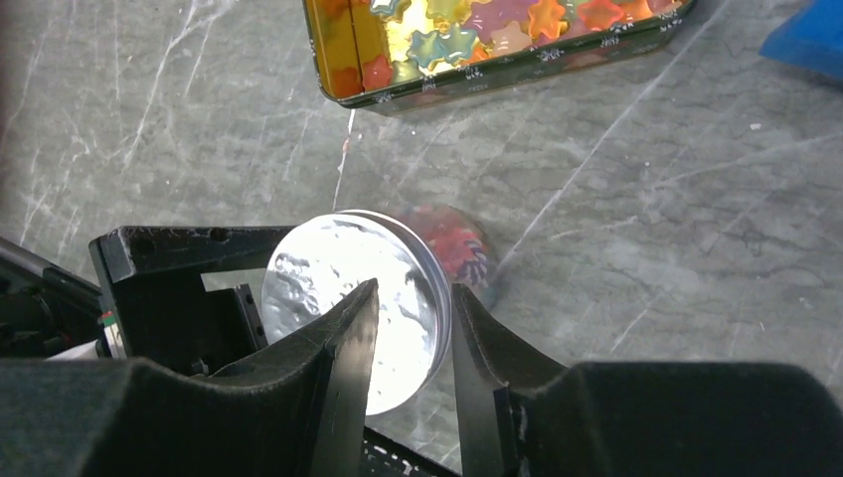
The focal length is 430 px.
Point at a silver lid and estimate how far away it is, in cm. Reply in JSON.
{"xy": [341, 250], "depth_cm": 17.3}
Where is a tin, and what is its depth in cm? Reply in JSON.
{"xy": [408, 54], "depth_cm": 24.8}
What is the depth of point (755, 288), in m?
0.212
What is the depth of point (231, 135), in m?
0.308
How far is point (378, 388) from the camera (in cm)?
17.1
